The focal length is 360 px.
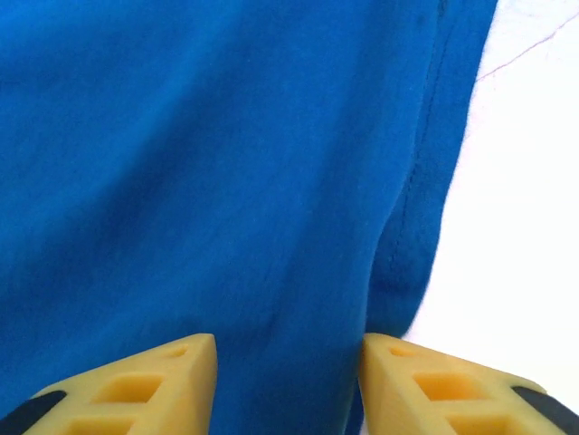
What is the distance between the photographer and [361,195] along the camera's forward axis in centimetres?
10.5

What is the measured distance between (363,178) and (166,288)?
0.221 feet

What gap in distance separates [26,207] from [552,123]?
0.556ft

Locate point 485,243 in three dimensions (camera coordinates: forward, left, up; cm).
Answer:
(10.6, -6.1, -0.7)

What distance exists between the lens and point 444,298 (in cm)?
10.6

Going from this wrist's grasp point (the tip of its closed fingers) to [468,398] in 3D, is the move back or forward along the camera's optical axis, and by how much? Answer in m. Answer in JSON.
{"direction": "back", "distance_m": 0.029}

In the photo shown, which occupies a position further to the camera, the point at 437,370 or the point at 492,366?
the point at 492,366

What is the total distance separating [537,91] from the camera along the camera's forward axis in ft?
0.363

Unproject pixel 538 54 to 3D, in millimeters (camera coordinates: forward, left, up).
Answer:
(112, -81, 52)

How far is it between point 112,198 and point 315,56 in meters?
0.080

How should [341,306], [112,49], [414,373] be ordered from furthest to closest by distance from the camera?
[112,49], [341,306], [414,373]

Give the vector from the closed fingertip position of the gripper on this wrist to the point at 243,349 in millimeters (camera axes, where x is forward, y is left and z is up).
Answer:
(10, 13, -3)

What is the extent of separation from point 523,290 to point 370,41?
9.1cm

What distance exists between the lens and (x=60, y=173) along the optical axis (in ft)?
0.385

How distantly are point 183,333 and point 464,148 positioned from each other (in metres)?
0.103

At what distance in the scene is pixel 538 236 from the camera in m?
0.105

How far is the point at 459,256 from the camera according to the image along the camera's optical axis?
0.107 metres

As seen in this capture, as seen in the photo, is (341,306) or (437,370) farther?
(341,306)

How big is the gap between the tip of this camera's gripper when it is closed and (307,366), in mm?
11

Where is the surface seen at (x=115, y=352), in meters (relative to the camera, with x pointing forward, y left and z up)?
(0.107, 0.051, -0.041)

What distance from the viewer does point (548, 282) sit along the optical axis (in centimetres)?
10.3

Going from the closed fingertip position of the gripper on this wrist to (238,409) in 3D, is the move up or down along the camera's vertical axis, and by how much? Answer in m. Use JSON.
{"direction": "down", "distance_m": 0.020}

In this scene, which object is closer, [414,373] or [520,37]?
[414,373]

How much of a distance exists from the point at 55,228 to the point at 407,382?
0.355 feet

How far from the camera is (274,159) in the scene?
11.1 cm

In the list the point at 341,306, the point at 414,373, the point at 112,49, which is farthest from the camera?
the point at 112,49

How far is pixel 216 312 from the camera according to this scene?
0.340 ft
